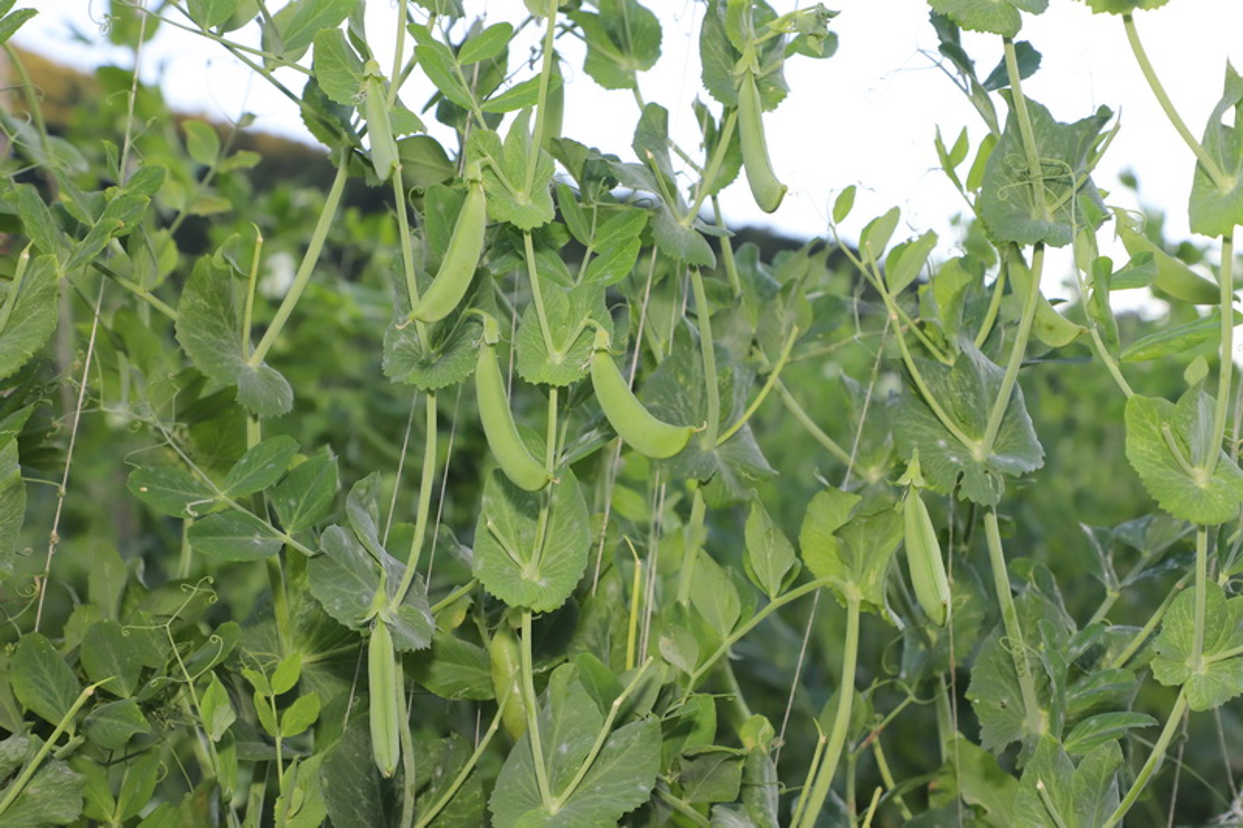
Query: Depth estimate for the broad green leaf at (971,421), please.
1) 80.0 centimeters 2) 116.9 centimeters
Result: 1
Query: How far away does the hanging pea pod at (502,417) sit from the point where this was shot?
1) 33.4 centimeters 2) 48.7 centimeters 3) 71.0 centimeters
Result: 3
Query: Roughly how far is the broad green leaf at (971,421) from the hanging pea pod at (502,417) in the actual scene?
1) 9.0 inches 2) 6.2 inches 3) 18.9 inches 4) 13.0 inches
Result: 1
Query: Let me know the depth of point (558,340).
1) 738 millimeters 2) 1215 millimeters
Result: 1
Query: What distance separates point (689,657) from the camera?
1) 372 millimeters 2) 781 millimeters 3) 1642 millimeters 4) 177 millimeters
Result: 2
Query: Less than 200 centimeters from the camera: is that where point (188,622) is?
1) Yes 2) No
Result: 1
